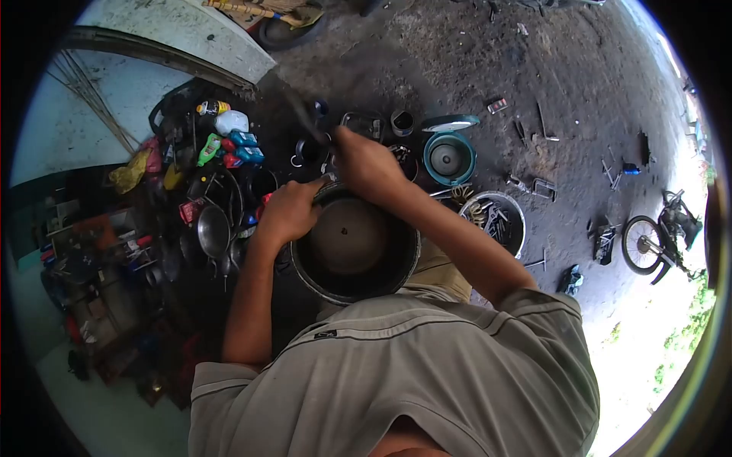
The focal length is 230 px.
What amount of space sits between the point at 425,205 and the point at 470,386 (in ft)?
0.81

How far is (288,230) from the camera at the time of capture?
342mm

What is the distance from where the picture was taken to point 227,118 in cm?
111.6

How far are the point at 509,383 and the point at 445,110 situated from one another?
1.37 m

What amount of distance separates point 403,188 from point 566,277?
174.1cm

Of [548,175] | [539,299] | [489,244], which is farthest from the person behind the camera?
[548,175]

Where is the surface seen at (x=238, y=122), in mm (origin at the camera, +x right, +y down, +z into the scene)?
(-818, -733, 1222)

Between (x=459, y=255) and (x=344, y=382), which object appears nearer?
(x=344, y=382)

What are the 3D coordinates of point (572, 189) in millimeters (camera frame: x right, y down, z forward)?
(1411, -320, 1106)

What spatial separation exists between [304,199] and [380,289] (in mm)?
242

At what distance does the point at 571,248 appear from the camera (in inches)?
47.48

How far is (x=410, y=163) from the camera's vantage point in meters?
1.22

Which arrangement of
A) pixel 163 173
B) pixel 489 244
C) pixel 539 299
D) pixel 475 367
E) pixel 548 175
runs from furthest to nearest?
1. pixel 163 173
2. pixel 548 175
3. pixel 489 244
4. pixel 539 299
5. pixel 475 367

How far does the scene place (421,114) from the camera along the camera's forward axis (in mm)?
1185

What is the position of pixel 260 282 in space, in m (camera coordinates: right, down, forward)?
(-0.162, 0.072, 0.332)

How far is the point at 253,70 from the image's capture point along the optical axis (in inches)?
41.98

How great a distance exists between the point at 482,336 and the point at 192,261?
6.759ft

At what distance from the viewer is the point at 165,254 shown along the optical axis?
152.1cm

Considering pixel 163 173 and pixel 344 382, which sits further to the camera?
pixel 163 173

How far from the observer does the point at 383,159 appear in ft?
1.08

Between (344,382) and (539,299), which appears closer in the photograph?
(344,382)

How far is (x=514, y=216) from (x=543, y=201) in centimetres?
28.0

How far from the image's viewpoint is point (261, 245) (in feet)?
1.07
